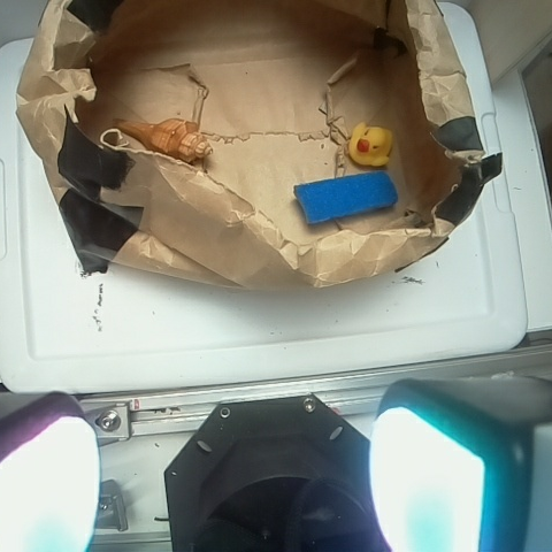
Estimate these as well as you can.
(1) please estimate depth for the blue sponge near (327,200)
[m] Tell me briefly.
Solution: Relative to the camera, the blue sponge near (327,200) sits at a depth of 0.276 m.
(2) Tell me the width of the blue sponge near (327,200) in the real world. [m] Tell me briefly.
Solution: Width-wise, the blue sponge near (327,200) comes in at 0.027 m.
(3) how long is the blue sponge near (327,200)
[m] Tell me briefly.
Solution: The physical length of the blue sponge near (327,200) comes to roughly 0.070 m.
